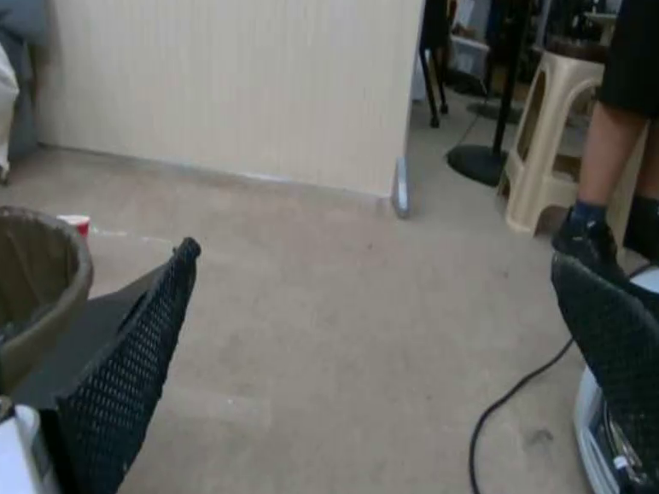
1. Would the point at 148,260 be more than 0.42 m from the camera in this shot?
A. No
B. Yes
B
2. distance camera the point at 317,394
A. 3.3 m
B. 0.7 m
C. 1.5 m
B
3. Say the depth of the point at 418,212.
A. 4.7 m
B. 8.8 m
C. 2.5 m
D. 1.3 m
D
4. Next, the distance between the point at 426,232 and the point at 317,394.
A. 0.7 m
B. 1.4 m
A
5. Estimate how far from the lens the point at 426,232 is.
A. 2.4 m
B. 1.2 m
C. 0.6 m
B
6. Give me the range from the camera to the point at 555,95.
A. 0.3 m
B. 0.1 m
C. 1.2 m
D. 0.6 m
C
